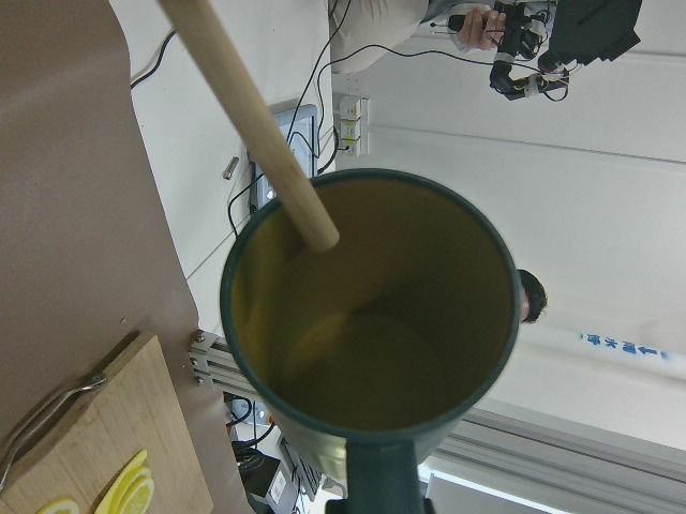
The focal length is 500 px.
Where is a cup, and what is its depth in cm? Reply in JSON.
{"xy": [364, 353], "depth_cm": 18.1}
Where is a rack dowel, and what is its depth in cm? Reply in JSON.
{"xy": [252, 118], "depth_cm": 11.7}
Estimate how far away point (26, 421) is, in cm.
37.5
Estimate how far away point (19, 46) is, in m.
0.314
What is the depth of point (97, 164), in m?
0.392
